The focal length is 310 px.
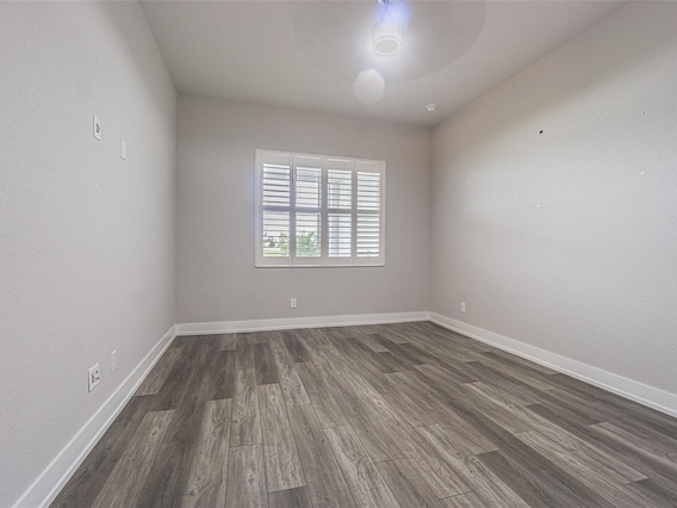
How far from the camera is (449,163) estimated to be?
3972 millimetres

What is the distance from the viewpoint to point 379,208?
4193mm

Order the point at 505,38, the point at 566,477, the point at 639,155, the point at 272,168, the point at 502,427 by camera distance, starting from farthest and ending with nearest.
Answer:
the point at 272,168
the point at 505,38
the point at 639,155
the point at 502,427
the point at 566,477

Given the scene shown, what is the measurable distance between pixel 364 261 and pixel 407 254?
2.11ft

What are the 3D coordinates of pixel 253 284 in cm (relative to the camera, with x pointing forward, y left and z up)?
(376, 102, -37)

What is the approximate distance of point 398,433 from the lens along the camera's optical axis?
1.68 meters

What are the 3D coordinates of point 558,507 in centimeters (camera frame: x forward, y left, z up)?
(118, -85, -98)

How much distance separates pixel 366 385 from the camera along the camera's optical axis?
7.50ft

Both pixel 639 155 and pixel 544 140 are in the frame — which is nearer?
pixel 639 155

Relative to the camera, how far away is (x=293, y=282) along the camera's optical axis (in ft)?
12.8

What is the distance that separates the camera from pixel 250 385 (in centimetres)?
229

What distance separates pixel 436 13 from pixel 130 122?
7.37 feet

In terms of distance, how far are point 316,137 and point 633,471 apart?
12.8ft

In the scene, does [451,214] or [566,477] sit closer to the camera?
[566,477]

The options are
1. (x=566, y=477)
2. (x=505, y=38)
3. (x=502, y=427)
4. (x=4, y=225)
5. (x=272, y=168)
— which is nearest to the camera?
(x=4, y=225)

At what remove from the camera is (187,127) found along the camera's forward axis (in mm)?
3566

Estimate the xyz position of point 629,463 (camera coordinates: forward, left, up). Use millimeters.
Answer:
(1426, -1377, -988)

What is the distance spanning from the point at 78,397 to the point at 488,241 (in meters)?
3.49

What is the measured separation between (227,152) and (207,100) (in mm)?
612

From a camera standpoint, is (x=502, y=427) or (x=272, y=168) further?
(x=272, y=168)

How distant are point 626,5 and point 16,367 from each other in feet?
12.6

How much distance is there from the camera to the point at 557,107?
102 inches

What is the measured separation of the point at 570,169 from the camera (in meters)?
2.48
